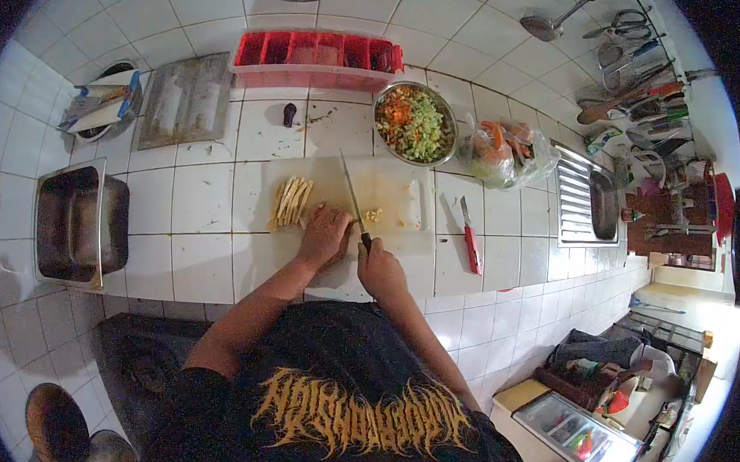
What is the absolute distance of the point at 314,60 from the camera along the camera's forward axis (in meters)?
0.479

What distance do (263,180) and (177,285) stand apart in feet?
1.019

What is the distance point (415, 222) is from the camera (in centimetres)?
60.0

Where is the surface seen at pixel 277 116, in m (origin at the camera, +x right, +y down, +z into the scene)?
(-0.204, -0.260, 0.524)

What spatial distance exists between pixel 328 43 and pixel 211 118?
312 millimetres

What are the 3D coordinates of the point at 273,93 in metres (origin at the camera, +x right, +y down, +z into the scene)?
(-0.219, -0.327, 0.522)

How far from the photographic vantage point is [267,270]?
19.93 inches

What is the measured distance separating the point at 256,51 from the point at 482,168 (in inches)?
23.32

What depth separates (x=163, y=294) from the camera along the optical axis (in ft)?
1.458

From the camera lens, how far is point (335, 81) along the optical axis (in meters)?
0.561

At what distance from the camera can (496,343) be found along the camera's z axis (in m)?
1.775

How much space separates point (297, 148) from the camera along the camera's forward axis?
536 mm

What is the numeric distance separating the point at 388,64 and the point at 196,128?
45.8cm

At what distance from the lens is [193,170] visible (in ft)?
1.560

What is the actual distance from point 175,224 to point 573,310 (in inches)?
129.56

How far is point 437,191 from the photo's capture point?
62.3cm

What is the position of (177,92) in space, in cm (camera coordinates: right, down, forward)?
(-45.5, -34.8, 43.9)

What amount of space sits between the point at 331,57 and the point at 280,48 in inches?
4.58
